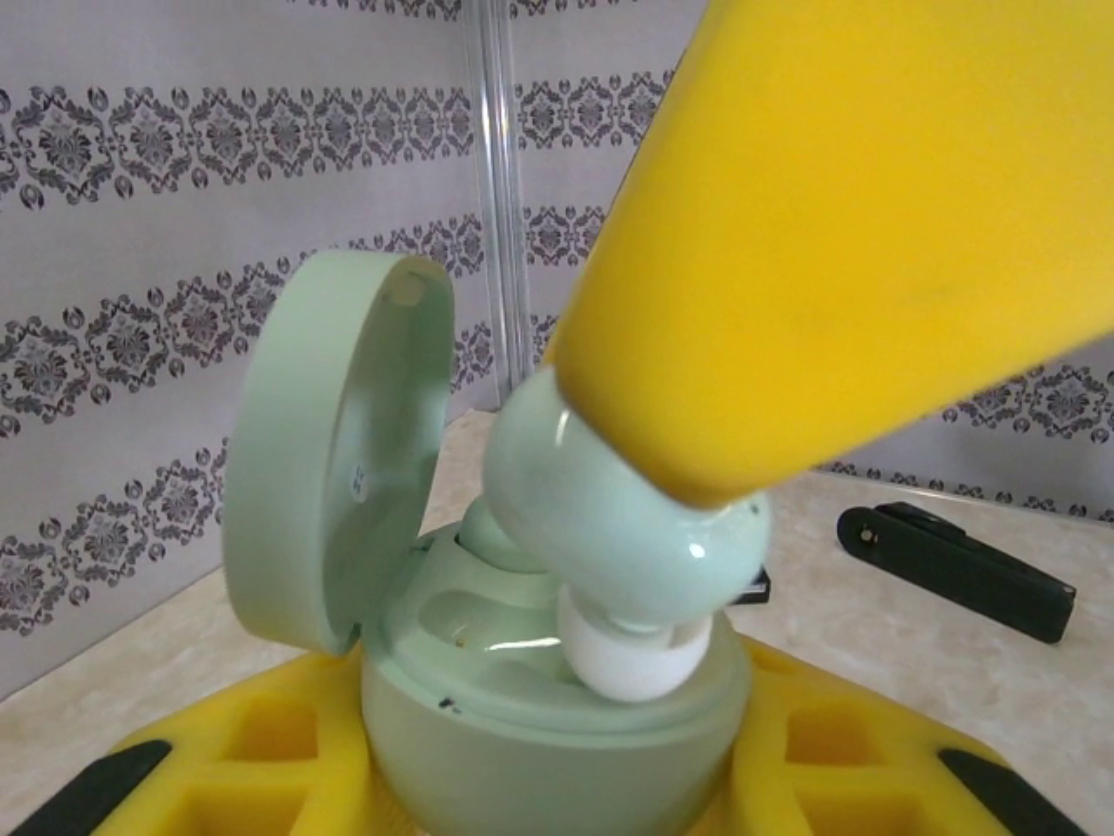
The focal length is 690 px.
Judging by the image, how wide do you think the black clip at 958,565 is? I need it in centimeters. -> 4.8 cm
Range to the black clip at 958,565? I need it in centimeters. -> 48.2 cm
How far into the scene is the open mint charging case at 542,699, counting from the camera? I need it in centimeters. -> 5.5 cm
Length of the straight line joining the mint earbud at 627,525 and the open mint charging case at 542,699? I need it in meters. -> 0.020 m
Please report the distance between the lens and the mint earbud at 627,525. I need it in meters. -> 0.045 m
